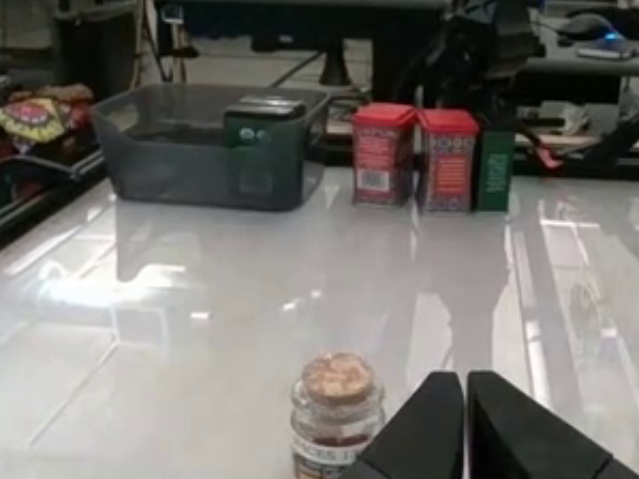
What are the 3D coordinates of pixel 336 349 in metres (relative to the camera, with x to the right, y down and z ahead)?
(0.011, 0.067, 0.421)

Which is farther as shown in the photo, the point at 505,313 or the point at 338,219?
the point at 338,219

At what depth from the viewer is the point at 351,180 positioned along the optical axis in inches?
27.81

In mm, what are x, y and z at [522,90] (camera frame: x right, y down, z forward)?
(327, -238, 1096)

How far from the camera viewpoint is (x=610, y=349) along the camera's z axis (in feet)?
1.345

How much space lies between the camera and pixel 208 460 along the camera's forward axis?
0.334 metres

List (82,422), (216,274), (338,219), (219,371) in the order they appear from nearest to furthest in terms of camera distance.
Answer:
(82,422) < (219,371) < (216,274) < (338,219)

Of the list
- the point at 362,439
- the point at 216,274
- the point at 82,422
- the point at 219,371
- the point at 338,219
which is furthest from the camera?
the point at 338,219

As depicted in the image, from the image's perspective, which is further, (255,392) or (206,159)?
(206,159)

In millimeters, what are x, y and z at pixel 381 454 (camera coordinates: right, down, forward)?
(7, 24, 74)

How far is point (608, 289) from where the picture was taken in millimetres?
482

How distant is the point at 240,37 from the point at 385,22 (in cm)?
24.2

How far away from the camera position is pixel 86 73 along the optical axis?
361.3cm

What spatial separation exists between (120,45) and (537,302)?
139.20 inches

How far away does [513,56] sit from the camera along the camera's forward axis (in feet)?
2.197

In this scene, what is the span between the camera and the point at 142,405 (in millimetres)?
376

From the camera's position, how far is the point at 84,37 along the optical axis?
11.708ft

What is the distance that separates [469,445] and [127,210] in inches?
22.98

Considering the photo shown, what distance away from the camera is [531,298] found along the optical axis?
1.558 ft

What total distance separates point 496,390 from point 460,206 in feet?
1.744

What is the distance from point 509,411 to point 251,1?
113.4 centimetres

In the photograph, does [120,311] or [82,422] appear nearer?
[82,422]

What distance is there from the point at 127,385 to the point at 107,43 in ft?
11.564
